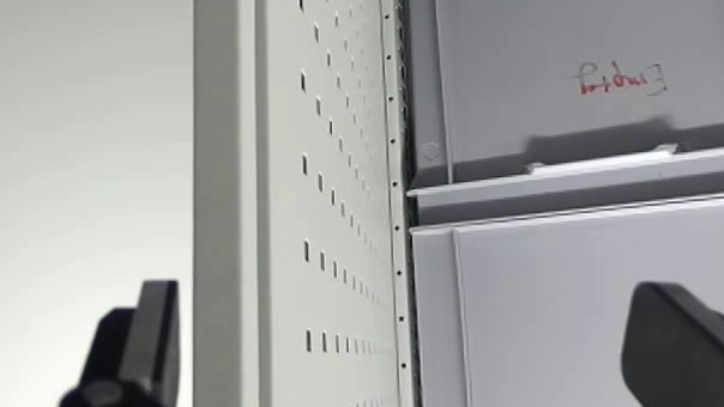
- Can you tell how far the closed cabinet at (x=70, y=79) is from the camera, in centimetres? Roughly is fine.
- Depth: 109 cm.
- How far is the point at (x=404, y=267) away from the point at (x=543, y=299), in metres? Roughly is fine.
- roughly 0.14 m
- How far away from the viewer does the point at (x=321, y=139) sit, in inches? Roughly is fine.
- I'd say 16 in.
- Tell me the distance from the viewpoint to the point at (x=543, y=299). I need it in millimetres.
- Close to 853 mm.
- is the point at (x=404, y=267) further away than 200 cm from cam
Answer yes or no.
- no
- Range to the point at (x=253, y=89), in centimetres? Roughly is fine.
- That's 27 cm.
